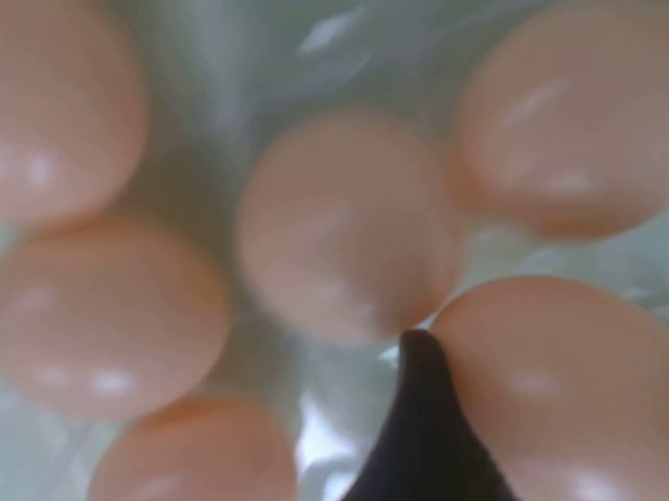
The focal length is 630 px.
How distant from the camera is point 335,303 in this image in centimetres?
12.4

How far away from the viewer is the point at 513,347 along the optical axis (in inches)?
4.22

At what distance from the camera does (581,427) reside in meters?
0.10

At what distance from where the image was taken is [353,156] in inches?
4.74

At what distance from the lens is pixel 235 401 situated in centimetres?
15.2

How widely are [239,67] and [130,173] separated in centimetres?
3.6

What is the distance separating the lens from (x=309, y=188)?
0.12m

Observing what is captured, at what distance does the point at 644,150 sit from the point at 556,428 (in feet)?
0.17

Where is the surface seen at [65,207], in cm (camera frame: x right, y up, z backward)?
(-5.0, 1.0, -12.1)

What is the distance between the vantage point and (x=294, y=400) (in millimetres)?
174

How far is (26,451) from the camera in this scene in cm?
18.8

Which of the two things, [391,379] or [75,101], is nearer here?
[75,101]

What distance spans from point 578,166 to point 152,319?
0.09 m

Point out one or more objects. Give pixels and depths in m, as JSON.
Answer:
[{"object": "egg", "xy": [554, 397], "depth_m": 0.102}]

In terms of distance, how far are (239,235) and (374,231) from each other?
1.19 inches

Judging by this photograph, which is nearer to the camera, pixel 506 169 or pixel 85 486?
pixel 506 169

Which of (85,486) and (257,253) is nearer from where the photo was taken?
(257,253)

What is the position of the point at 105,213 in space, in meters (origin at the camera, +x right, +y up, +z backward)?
(-0.047, 0.009, -0.135)
